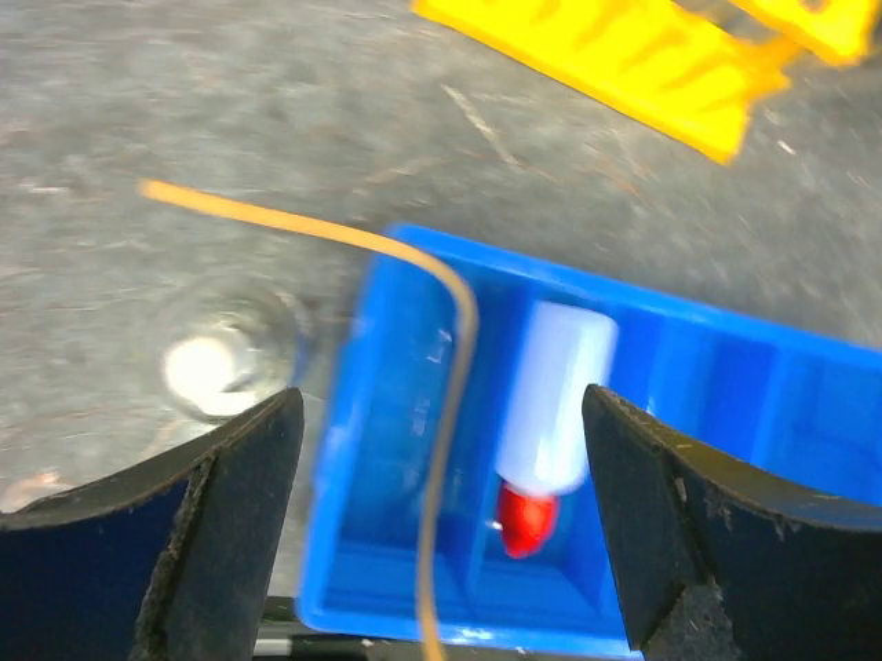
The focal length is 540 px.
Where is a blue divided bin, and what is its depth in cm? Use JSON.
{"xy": [779, 384], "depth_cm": 34.5}
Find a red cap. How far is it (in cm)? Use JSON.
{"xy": [528, 517], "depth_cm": 31.5}
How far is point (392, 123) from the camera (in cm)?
33.4
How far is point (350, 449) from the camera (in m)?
0.260
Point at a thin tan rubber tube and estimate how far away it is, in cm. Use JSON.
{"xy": [160, 192], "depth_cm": 30.9}
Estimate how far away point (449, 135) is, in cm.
34.2
